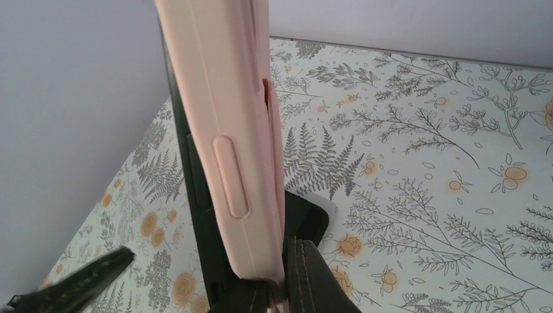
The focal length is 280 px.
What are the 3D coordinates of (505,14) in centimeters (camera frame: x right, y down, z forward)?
(18.5, -11.7, 22.5)

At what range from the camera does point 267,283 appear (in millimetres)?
67

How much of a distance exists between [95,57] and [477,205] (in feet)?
2.14

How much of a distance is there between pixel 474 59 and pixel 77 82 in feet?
2.12

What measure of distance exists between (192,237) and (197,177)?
0.36m

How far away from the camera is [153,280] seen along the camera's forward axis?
1.304 feet

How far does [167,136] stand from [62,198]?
288mm

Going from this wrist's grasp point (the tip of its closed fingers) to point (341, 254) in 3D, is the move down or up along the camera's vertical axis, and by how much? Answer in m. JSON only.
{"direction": "down", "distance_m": 0.058}

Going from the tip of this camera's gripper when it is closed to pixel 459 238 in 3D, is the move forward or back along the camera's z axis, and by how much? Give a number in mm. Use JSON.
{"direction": "forward", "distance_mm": 128}

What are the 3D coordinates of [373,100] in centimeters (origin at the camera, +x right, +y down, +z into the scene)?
(11.0, -6.7, 32.1)

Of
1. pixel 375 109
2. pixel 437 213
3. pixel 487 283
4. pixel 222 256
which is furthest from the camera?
pixel 375 109

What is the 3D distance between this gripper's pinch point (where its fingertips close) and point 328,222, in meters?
0.20

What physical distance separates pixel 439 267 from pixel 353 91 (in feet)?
0.69

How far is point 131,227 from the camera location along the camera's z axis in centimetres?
48.1

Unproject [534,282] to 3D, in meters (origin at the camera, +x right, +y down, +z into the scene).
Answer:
(0.176, 0.084, 0.191)

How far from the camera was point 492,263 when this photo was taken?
20.6cm

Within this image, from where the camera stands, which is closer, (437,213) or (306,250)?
(306,250)

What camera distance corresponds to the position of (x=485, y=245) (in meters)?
0.21

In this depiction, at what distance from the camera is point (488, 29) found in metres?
0.25

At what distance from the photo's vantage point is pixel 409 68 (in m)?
0.31

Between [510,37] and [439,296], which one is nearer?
[439,296]

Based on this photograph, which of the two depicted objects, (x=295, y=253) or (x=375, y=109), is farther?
(x=375, y=109)

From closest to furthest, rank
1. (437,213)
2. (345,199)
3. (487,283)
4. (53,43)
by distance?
1. (487,283)
2. (437,213)
3. (345,199)
4. (53,43)

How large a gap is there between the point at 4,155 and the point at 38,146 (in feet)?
0.17

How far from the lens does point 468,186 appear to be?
0.23 meters

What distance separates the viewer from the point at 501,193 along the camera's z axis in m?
0.22

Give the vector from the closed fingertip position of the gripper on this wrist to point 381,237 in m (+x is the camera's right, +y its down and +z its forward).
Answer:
(0.093, 0.038, 0.161)
